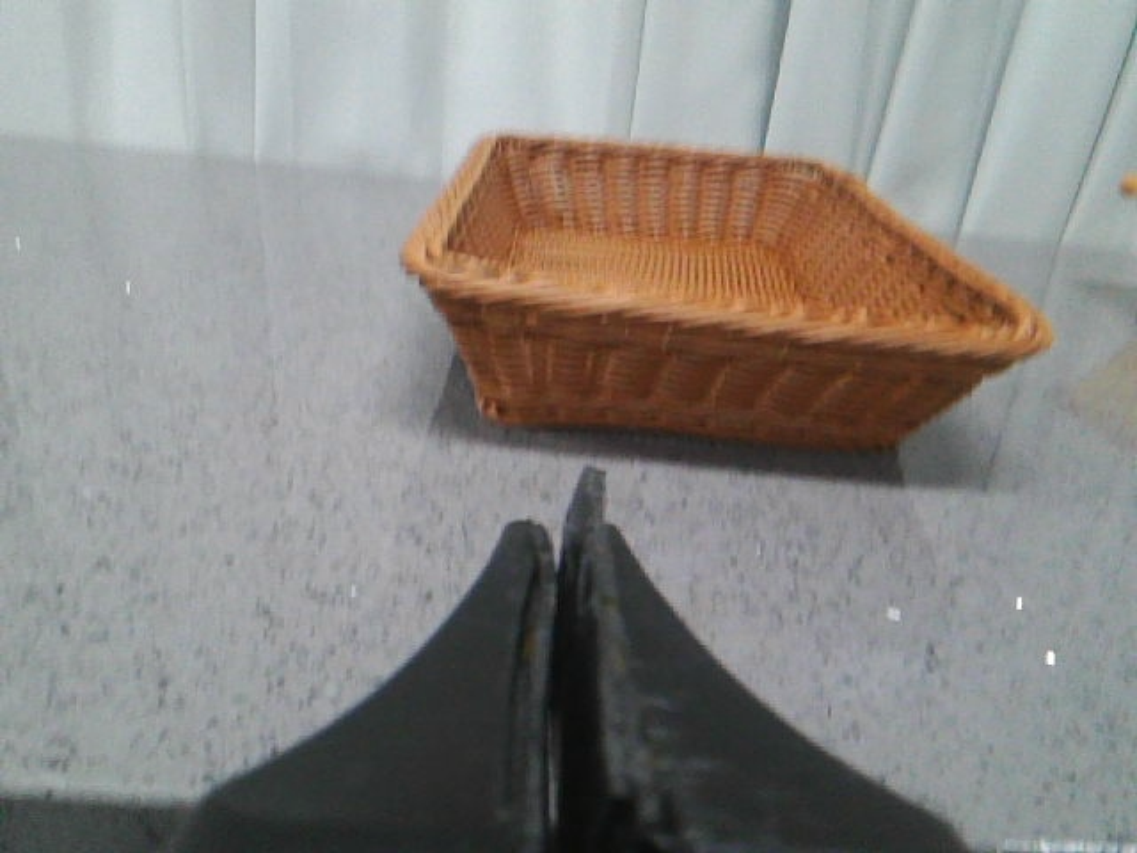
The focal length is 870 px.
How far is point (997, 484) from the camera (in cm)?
34.4
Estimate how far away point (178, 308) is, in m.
0.425
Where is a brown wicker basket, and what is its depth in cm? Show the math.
Pixel: (711, 302)
Endpoints: (408, 272), (1045, 319)
Span in the image = √((1045 - 408)² + (319 - 272)²) = 639 px
Real span ≈ 23.3 cm
Distance = focal length × real span / span in the image = 870 × 23.3 / 639 = 31.7 cm
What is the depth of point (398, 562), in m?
0.259
